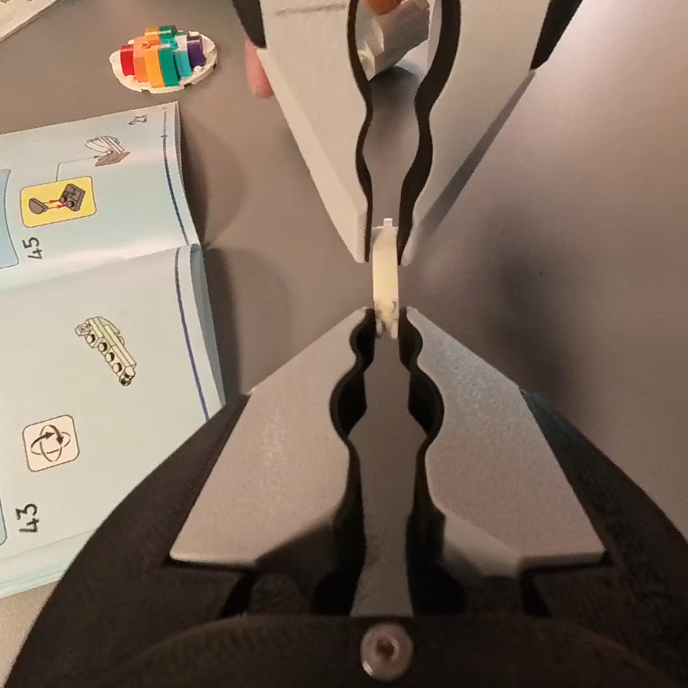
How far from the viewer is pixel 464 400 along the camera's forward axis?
9.1 cm

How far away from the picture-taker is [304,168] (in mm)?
240

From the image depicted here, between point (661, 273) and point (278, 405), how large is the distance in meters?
0.19

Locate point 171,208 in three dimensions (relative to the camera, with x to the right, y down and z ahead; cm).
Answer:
(-7.7, -6.2, 21.5)

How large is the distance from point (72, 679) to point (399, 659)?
0.126ft

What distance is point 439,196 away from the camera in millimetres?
121

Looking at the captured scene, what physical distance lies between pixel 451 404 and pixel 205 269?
0.510ft

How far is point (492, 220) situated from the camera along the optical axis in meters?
0.21

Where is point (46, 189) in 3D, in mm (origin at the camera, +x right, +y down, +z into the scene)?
(-133, -70, 218)

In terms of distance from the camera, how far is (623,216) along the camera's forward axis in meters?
0.20

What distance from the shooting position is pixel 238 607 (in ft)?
0.20

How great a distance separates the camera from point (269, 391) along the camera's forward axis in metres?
0.10

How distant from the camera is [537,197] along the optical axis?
0.704ft

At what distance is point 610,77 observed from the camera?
0.26 m

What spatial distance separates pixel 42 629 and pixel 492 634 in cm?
5.7

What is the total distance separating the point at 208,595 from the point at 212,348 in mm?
135

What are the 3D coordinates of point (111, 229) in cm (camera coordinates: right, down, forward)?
(-10.2, -5.1, 21.2)
